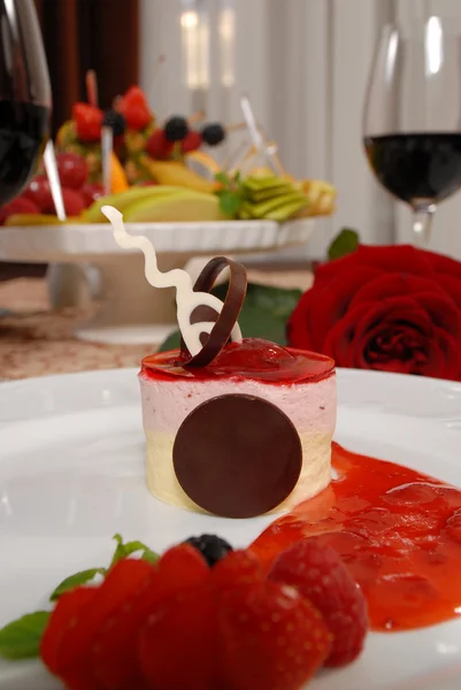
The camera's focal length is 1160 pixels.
The range from the camera to the dark chocolate disc located at (237,455) is 37 centimetres.
The additional distance from the camera to pixel (339,278), beyond the layered mousse cake located at (230,404), is 10 centimetres.
As far as I can tell, pixel (420,346) is 47 centimetres from the camera.
Along the camera's viewing axis, pixel (17,44) is 47 centimetres out.
